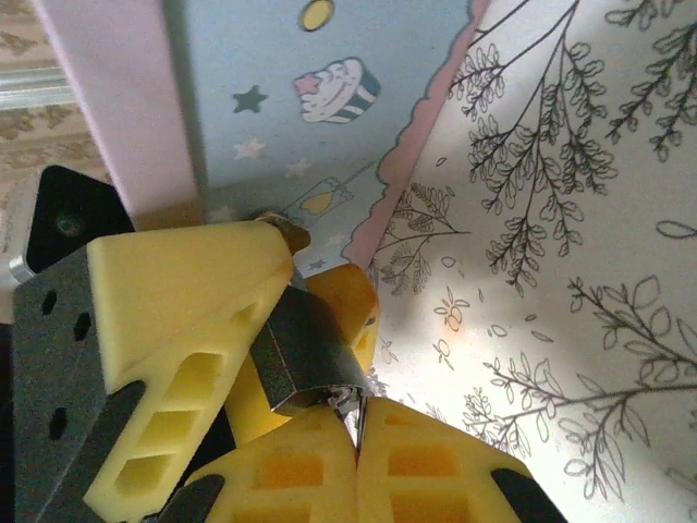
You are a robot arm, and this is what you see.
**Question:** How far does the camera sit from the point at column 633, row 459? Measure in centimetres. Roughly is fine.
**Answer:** 8 centimeters

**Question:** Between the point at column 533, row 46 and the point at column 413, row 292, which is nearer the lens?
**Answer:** the point at column 533, row 46

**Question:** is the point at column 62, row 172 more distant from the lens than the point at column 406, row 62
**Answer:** yes

